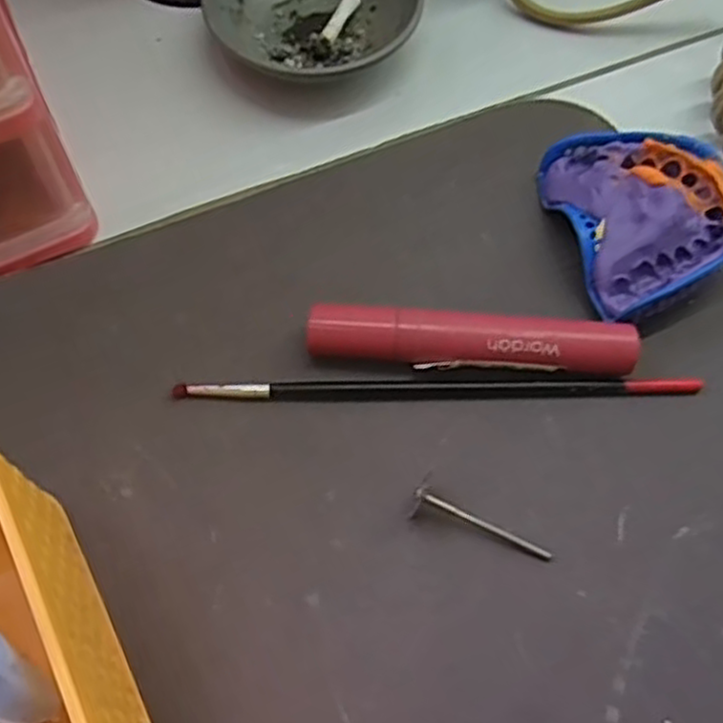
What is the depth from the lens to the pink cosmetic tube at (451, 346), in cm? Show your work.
Opposite edges: (306, 327), (640, 352)
Physical span parallel to the image plane ≈ 11.1 cm
Apparent span = √((640 - 306)² + (352 - 327)²) = 335 px
Focal length ≈ 740 px
Depth = focal length × physical span / apparent span = 740 × 11.1 / 335 = 24.5 cm
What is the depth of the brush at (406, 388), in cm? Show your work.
Opposite edges: (173, 391), (703, 388)
Physical span parallel to the image plane ≈ 17.5 cm
Apparent span = √((703 - 173)² + (391 - 388)²) = 530 px
Depth = focal length × physical span / apparent span = 740 × 17.5 / 530 = 24.4 cm
